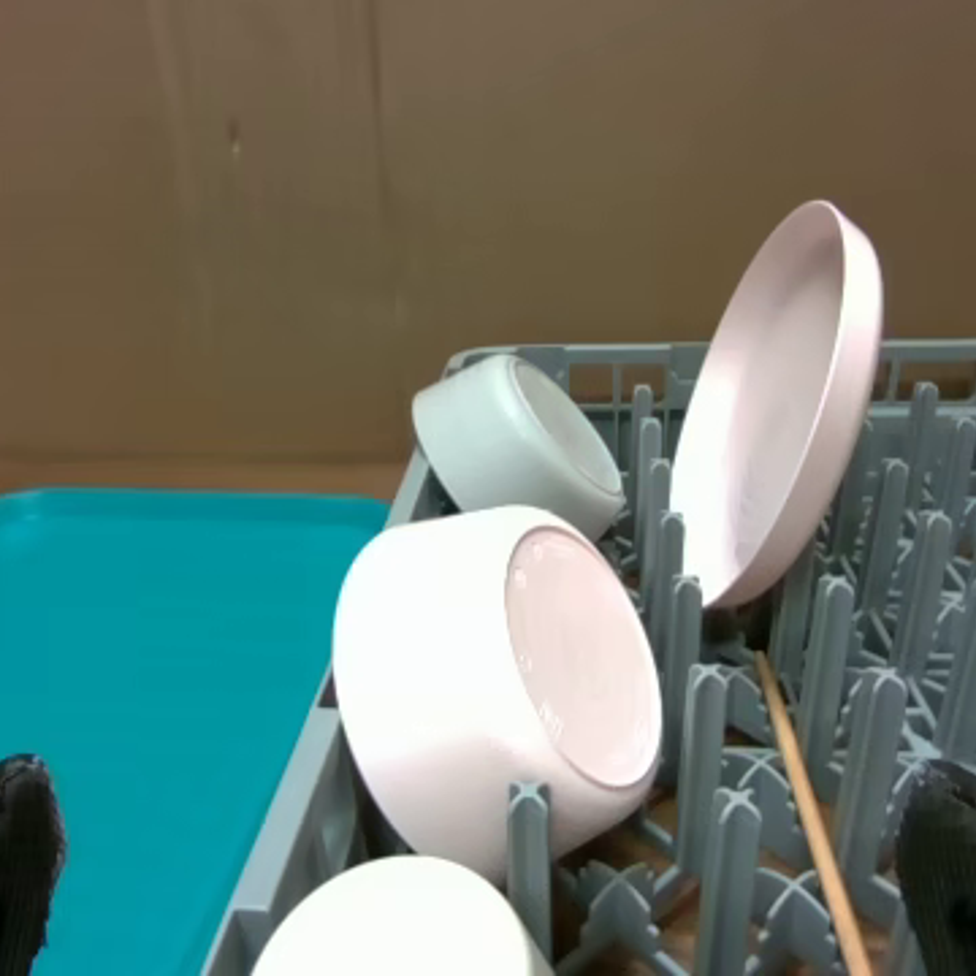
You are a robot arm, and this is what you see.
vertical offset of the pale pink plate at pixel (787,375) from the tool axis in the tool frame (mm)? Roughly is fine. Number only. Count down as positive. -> 53
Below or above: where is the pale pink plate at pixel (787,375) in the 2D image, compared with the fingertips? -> above
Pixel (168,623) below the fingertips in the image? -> no
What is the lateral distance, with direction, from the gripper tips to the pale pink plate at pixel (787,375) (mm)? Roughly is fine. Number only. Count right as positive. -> 144
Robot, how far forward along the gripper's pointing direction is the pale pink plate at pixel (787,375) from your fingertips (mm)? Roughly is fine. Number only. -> 323
